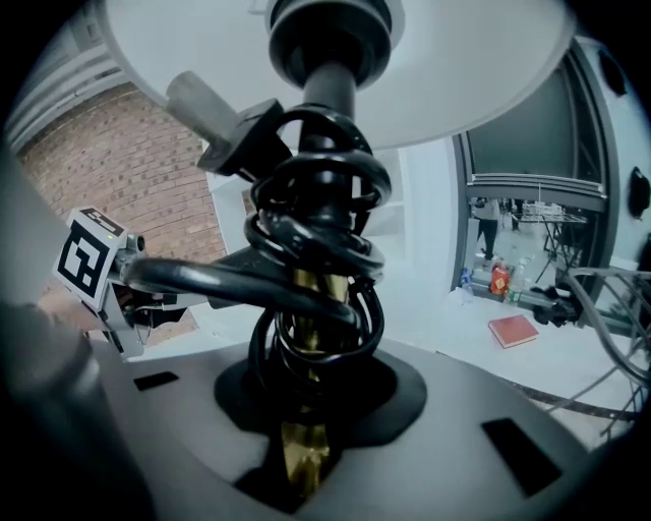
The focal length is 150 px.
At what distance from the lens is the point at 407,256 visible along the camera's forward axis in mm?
584

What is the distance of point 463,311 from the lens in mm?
700

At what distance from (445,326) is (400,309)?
0.40 meters

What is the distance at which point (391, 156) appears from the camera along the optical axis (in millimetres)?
539

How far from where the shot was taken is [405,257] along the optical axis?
1.961 feet

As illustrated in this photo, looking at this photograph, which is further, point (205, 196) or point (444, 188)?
point (205, 196)

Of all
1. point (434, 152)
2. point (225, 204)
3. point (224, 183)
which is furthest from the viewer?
point (225, 204)

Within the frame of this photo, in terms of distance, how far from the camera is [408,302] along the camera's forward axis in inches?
24.12

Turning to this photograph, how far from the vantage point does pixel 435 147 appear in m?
0.49

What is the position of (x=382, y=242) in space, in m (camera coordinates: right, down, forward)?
(0.294, -0.084, 0.778)

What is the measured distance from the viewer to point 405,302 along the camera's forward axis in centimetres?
60.2

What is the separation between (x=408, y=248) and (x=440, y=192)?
30.3cm

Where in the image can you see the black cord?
(314, 254)

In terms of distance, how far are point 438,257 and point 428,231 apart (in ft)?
0.48

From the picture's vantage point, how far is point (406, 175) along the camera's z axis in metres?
0.49

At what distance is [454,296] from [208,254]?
66.47 inches

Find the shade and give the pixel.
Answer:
[487, 60]

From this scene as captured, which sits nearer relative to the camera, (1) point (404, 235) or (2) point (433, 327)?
(1) point (404, 235)

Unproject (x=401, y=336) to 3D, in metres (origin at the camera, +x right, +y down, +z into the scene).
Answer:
(0.335, 0.351, 0.612)
